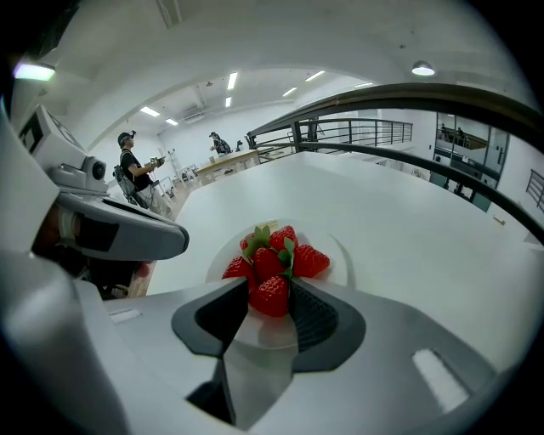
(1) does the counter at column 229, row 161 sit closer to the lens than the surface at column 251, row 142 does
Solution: yes
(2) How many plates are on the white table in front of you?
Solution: One plate
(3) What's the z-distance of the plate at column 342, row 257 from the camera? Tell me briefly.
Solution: About 0.116 m.
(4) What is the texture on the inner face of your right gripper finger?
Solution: It has a ridged texture with fine lines.
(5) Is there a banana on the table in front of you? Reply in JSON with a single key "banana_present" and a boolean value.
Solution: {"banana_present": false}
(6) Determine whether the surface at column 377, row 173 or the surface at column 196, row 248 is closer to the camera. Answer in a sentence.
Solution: The nearer one is the surface at column 196, row 248.
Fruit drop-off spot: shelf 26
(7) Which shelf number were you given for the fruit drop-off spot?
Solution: Shelf 26
